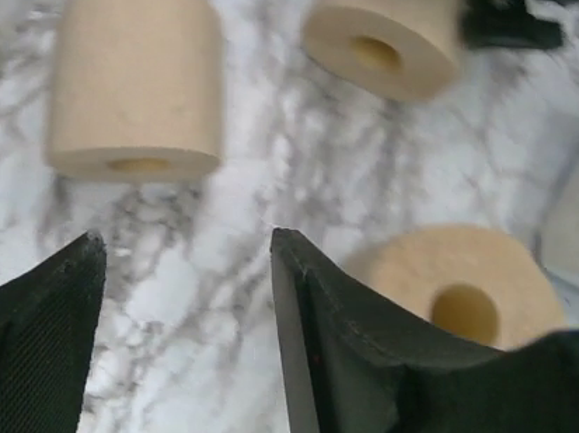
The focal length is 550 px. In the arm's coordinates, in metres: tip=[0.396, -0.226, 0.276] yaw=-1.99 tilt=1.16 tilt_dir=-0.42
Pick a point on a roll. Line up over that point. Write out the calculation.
Roll: at (136, 79)
Spot straight below the gripper: (196, 301)
Offset right in the image ≈ -0.035 m
Offset up in the image ≈ 0.120 m
Image right, in the arm's axes = (cos(yaw), sin(yaw)) = (cos(-1.99), sin(-1.99)) = (-0.407, -0.913)
Image up, in the arm's axes = (-sin(yaw), cos(yaw)) = (0.913, -0.407)
Move = offset right × image right + offset up × image up = -0.035 × (-0.407, -0.913) + 0.120 × (0.913, -0.407) = (0.124, -0.017) m
Target = tip + move = (0.396, -0.226) + (0.124, -0.017) = (0.520, -0.243) m
Distance to move = √(0.124² + (-0.017)²) = 0.125 m
Lined up before the move (within 0.02 m)? 0.125 ≥ 0.02, so no
